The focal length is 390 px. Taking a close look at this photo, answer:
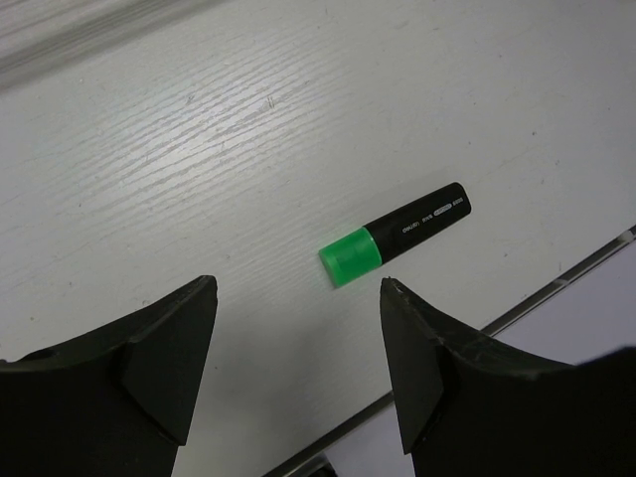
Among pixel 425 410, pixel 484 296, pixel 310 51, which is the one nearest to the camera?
pixel 425 410

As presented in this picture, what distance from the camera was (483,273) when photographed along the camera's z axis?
10.77 inches

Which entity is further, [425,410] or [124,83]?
[124,83]

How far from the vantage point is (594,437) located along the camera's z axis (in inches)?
1.60

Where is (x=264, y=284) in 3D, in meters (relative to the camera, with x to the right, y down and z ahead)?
(-0.028, 0.027, 0.245)

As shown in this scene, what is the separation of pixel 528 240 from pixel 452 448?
247 millimetres

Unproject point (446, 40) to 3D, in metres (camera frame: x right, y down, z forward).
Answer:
(0.092, -0.137, 0.262)

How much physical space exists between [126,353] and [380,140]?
0.702ft

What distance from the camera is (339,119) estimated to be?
0.25 m

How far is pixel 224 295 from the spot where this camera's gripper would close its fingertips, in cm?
10.4

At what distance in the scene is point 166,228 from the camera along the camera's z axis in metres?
0.23

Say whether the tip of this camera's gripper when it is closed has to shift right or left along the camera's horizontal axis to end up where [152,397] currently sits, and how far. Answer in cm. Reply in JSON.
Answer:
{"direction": "left", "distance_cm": 3.2}

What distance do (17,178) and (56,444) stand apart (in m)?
0.21

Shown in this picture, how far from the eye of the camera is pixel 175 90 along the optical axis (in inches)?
9.07

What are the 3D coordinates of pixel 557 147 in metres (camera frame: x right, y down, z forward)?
(0.181, -0.069, 0.282)

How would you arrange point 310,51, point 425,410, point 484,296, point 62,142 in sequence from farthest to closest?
point 484,296
point 310,51
point 62,142
point 425,410

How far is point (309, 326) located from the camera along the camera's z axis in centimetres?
25.1

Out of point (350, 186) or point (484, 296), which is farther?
point (484, 296)

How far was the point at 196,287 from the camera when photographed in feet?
0.42

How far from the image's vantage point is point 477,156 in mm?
269

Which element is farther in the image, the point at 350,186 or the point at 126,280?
the point at 350,186

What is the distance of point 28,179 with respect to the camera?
0.22m

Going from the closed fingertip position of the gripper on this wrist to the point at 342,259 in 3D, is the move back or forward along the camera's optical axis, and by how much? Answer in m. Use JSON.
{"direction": "forward", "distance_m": 0.088}

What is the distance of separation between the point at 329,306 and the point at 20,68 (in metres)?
0.23

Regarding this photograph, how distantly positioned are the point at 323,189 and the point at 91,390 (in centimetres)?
19.7

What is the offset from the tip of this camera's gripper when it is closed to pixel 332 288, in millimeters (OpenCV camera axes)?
(20, 13, 103)

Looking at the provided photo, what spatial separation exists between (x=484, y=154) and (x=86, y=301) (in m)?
0.27
